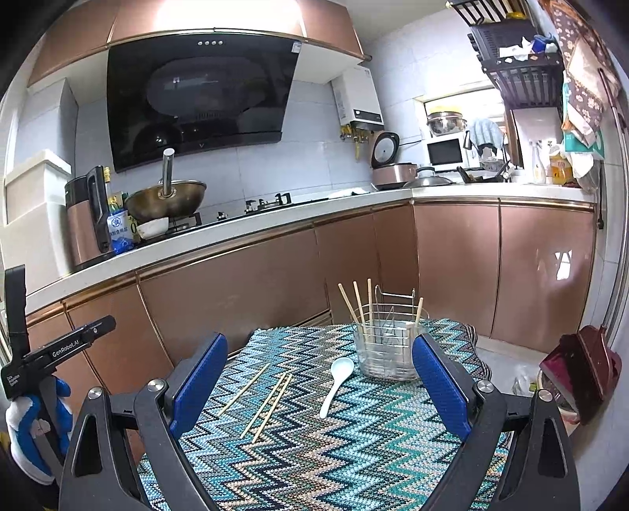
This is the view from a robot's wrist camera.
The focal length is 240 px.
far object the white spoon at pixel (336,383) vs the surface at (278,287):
The surface at (278,287)
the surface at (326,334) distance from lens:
64 cm
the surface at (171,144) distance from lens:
87 cm
